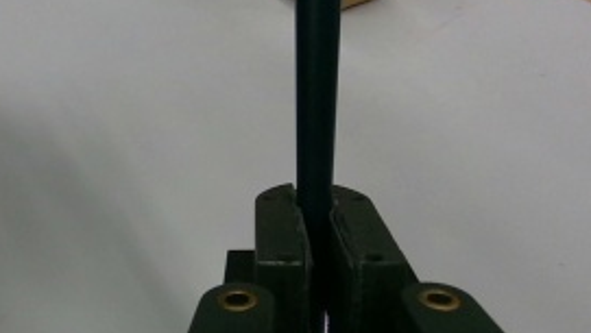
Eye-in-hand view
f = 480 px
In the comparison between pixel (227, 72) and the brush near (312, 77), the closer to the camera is the brush near (312, 77).
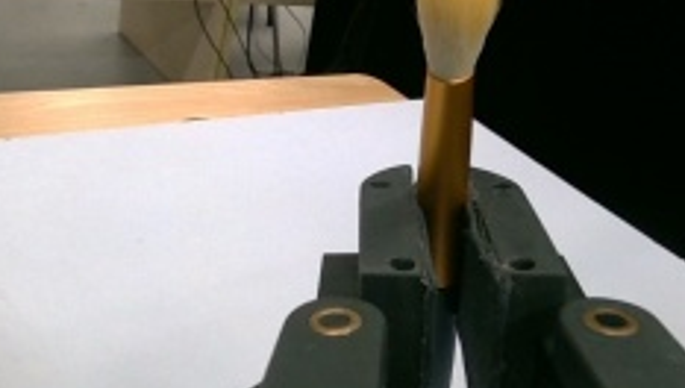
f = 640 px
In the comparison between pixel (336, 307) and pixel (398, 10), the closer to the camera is pixel (336, 307).
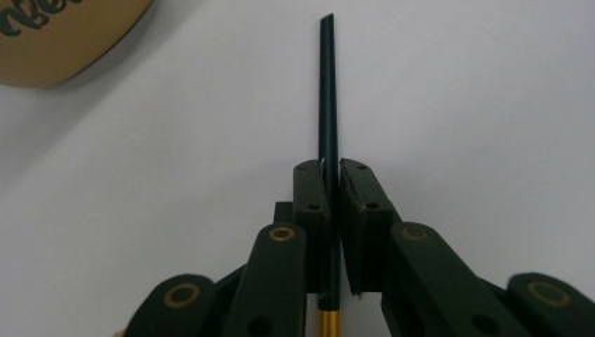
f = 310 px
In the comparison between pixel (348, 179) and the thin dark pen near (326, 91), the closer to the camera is pixel (348, 179).
